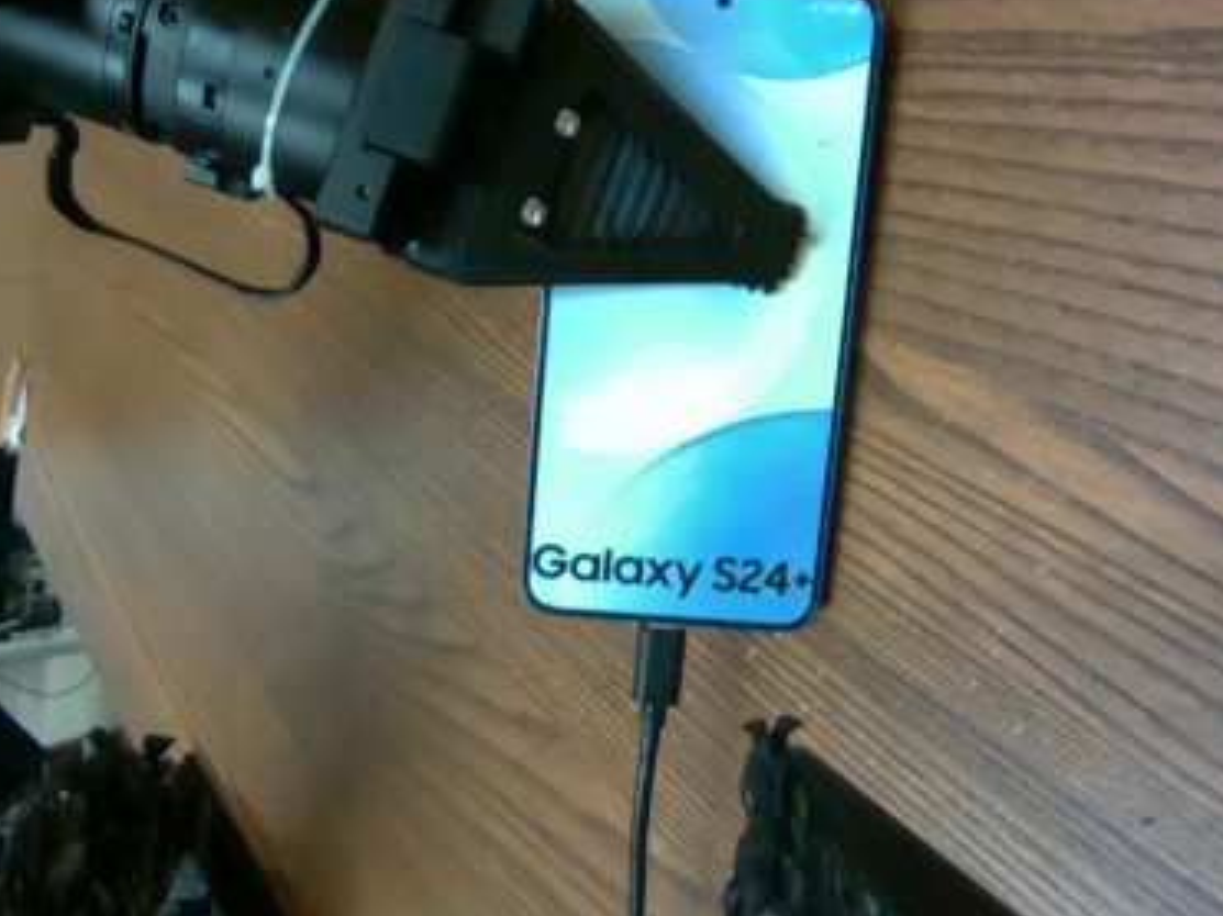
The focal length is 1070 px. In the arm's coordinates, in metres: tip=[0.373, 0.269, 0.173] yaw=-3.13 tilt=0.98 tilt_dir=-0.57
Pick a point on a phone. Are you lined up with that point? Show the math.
Phone: pixel (690, 413)
Spot straight below the gripper: (1188, 608)
Error right in the image ≈ -0.102 m
Error up in the image ≈ 0.040 m
Image right, in the arm's axes = (cos(yaw), sin(yaw)) = (cos(-3.13), sin(-3.13)) = (-1.000, -0.012)
Image up, in the arm's axes = (-sin(yaw), cos(yaw)) = (0.012, -1.000)
Move = error right · image right + error up · image up = -0.102 · (-1.000, -0.012) + 0.040 · (0.012, -1.000) = (0.102, -0.039) m
New position = tip + move = (0.373, 0.269) + (0.102, -0.039) = (0.475, 0.230) m
Distance to move = √(0.102² + (-0.039)²) = 0.109 m
Lined up (within 0.02 m)? 0.109 ≥ 0.02, so no
